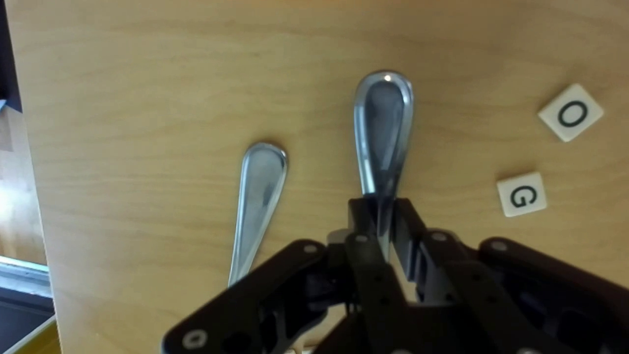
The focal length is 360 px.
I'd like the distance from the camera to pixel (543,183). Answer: 0.171 m.
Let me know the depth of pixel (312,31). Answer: 0.166 m.
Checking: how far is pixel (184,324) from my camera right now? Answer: 0.092 m.
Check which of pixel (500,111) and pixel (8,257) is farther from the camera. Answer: Pixel (8,257).
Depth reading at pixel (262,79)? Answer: 0.177 m.
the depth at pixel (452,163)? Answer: 0.175 m.
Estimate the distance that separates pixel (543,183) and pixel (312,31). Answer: 0.130 m.
